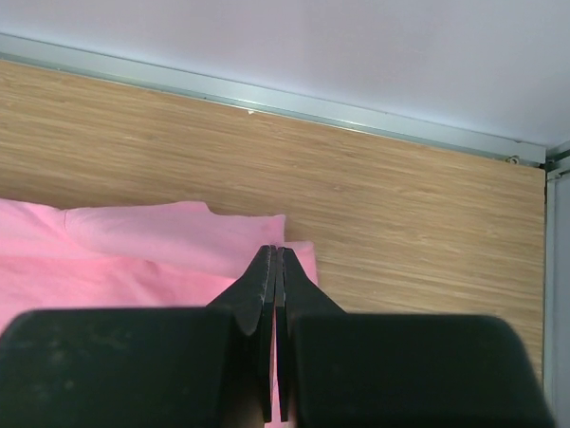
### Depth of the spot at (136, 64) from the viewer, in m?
The depth is 0.402 m.

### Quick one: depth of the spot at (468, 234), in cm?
The spot at (468, 234) sits about 38.7 cm away.

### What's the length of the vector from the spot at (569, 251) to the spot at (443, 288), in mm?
About 168 mm.

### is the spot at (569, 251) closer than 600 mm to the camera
yes

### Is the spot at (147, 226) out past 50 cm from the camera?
no

